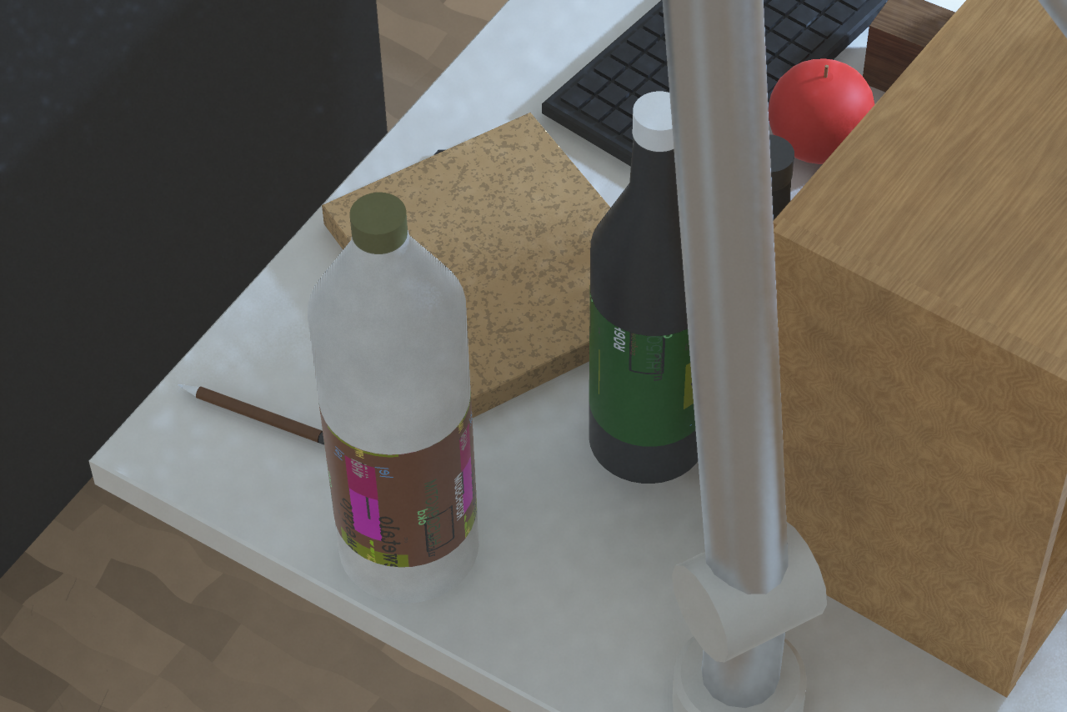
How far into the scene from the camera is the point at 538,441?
159.6cm

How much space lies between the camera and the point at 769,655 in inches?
54.90

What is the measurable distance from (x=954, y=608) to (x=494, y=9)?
144.9 cm

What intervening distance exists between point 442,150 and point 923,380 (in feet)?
1.761

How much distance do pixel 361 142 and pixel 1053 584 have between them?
122.0cm

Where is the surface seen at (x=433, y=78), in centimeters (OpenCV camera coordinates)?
(-11.0, -30.2, 269.3)

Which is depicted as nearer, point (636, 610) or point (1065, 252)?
point (1065, 252)

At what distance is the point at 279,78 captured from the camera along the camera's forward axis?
7.727 ft

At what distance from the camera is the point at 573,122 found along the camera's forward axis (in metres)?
1.756

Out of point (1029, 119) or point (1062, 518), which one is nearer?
point (1029, 119)

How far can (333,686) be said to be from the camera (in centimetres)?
221.8

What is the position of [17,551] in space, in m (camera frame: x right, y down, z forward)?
(-0.481, 0.182, 2.301)

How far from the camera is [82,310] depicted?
2220mm

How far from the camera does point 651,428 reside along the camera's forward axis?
1528 mm

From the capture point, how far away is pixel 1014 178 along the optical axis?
133.0cm

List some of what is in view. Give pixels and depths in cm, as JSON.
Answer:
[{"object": "pen", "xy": [256, 413], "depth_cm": 160.4}]

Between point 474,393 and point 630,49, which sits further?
point 630,49

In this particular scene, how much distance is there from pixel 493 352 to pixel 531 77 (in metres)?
0.275
